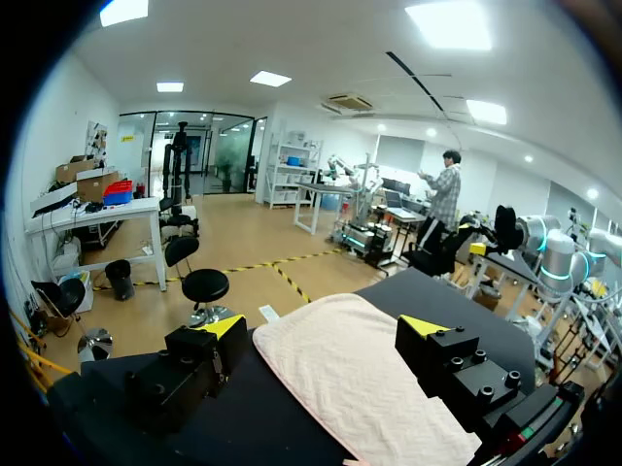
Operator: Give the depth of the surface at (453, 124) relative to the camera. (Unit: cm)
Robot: Looks like 268 cm.
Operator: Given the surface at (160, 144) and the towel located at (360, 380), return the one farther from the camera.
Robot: The surface at (160, 144) is farther.
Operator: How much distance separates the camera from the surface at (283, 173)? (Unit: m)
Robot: About 4.09 m.
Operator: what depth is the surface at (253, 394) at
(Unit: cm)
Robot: Looks like 26 cm.
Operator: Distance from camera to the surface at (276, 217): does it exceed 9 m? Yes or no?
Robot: no
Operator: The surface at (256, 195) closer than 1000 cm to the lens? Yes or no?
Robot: yes
